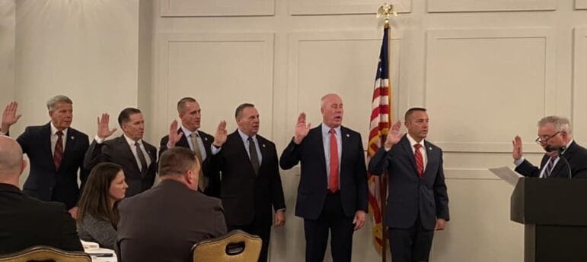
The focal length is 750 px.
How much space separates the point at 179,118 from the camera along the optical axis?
25.1ft

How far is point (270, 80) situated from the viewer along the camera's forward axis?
7531 millimetres

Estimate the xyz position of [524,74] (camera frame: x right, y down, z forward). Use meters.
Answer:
(2.19, -0.53, 7.12)

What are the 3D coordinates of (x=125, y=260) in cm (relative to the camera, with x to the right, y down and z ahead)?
(-83, 64, 371)

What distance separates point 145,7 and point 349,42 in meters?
2.10

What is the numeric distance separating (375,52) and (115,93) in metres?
2.61

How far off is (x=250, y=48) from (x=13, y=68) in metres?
2.42

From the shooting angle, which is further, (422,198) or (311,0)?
(311,0)

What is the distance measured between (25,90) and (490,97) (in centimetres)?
461

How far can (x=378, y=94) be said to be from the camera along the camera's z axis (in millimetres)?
7047

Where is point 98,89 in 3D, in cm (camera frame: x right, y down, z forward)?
(-194, -41, 748)

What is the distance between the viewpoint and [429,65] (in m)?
7.25

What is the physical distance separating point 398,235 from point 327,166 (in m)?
0.86

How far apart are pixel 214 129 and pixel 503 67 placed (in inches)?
114

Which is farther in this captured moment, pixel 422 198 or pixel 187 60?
pixel 187 60

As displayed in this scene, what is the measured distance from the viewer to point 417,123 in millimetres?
6480

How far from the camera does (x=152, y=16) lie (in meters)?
7.79

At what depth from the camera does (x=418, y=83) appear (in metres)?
7.28

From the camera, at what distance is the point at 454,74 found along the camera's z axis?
7.21 m

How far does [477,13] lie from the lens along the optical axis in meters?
7.23
